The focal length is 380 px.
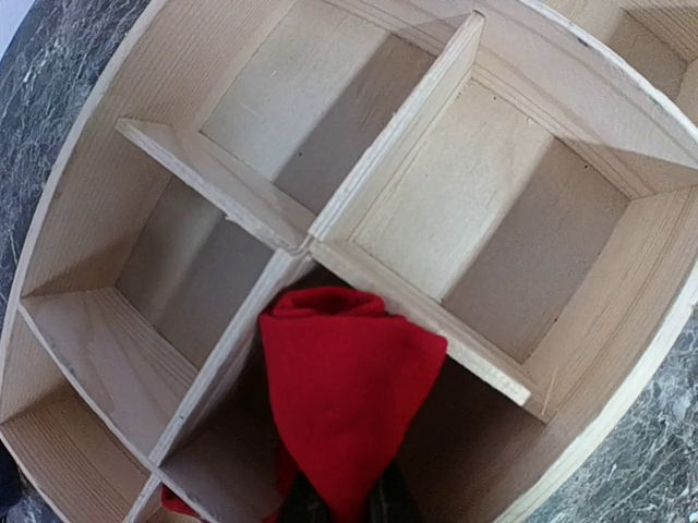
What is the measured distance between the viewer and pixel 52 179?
92 millimetres

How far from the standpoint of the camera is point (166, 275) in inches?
5.45

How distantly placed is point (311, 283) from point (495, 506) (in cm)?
7.1

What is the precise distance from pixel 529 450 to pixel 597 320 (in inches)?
1.57

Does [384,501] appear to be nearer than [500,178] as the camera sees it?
Yes

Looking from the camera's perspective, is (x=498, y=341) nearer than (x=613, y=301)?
No

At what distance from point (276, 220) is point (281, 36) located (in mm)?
84

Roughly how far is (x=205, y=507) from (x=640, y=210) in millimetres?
157

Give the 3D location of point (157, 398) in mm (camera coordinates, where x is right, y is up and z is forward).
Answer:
(-61, -45, 110)

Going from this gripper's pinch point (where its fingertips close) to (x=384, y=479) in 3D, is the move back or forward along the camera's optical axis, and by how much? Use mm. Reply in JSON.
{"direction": "back", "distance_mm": 22}

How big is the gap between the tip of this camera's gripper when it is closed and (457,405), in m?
0.04

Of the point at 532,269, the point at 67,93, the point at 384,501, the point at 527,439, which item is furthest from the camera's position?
the point at 67,93

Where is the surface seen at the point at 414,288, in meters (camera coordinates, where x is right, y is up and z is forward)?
(0.024, -0.008, 0.117)

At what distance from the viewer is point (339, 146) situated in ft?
0.40

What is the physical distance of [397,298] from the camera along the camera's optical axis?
0.08 meters

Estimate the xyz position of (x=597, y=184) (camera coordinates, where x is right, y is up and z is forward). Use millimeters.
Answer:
(87, 27, 104)

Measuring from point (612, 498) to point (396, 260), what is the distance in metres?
0.14

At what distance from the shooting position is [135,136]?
0.308 ft

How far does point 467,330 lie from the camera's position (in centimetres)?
10.4

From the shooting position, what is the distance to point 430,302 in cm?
11.0

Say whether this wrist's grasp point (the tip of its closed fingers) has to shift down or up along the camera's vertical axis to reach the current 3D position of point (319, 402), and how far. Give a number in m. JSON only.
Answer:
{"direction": "up", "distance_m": 0.024}

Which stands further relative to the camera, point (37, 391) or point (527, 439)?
point (37, 391)

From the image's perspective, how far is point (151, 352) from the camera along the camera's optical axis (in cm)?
12.7

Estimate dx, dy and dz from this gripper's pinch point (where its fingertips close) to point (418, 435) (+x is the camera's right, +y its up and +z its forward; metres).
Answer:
(0.025, -0.008, 0.028)

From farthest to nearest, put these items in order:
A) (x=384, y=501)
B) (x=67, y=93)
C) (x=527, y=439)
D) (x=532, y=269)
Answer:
(x=67, y=93) > (x=532, y=269) > (x=527, y=439) > (x=384, y=501)

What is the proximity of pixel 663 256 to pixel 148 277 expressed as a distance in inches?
6.90

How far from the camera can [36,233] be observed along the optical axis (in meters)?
0.09
